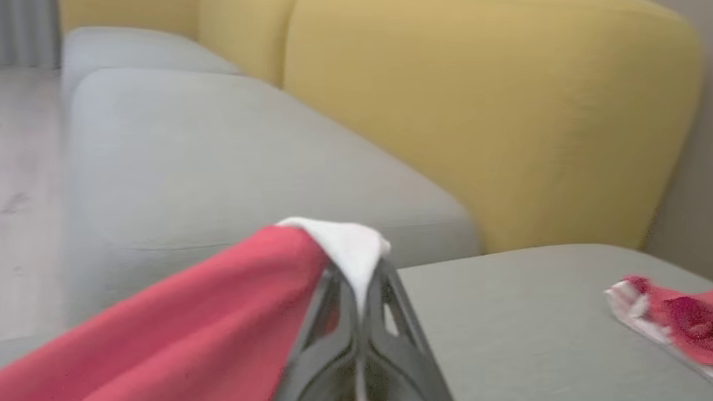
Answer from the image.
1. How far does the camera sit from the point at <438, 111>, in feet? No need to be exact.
3
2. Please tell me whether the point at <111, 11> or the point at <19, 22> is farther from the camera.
point at <19, 22>
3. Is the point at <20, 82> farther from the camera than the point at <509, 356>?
yes
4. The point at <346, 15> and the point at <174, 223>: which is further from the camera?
point at <346, 15>
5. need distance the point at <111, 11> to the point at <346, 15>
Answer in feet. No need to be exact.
6
